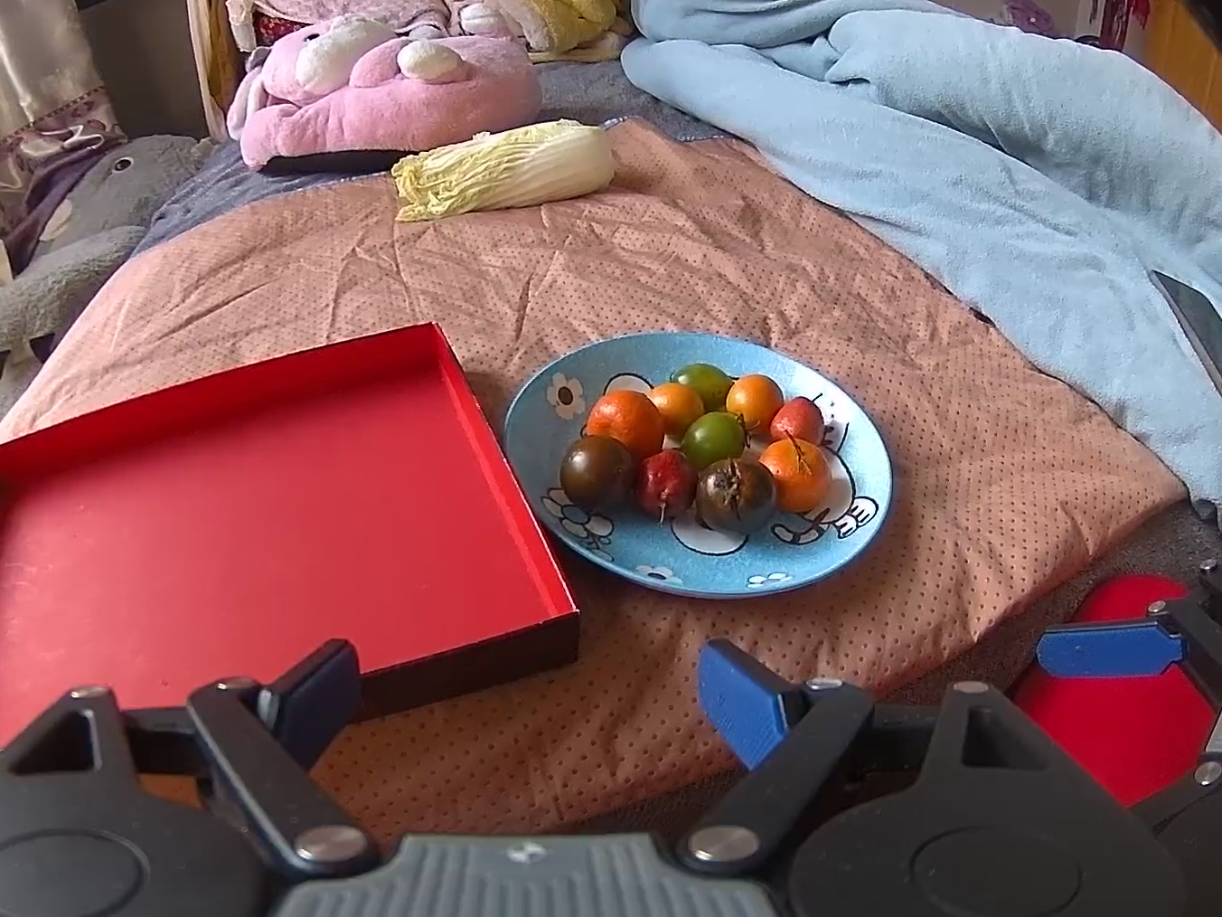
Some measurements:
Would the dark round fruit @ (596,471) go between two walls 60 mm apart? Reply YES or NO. YES
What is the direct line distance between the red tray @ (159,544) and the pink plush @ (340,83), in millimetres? 607 mm
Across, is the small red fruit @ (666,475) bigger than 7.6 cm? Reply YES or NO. NO
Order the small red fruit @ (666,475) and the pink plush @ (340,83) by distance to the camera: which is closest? The small red fruit
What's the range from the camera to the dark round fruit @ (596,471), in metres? 0.318 m
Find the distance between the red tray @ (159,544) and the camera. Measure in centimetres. 32.5 cm
